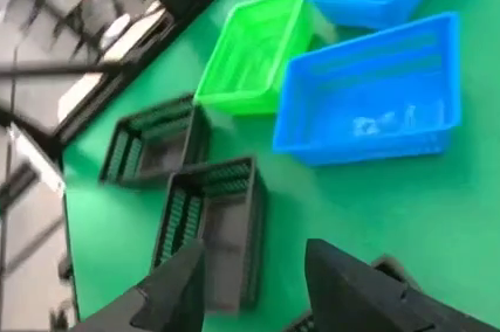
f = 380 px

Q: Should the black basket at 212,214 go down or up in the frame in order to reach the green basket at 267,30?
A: up
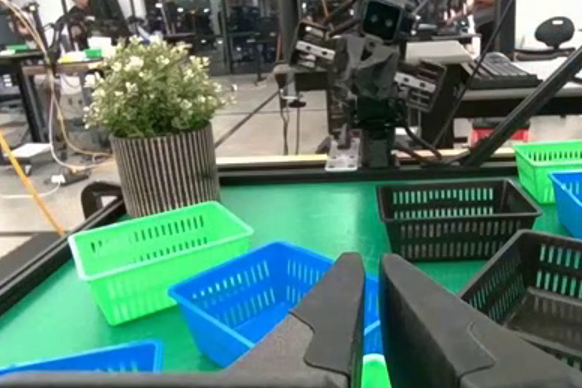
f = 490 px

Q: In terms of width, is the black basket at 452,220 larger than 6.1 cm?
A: Yes
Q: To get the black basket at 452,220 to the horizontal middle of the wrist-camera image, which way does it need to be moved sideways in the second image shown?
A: left
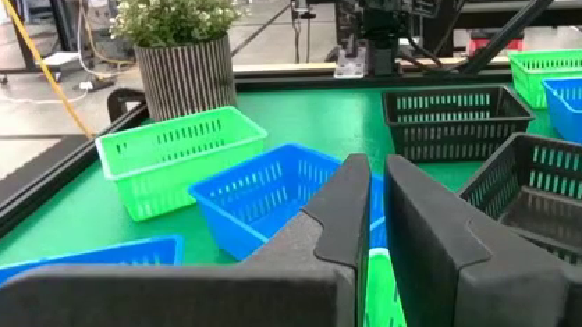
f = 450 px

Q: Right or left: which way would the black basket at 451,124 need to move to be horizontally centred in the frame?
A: left
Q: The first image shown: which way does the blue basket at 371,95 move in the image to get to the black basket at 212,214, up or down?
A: down
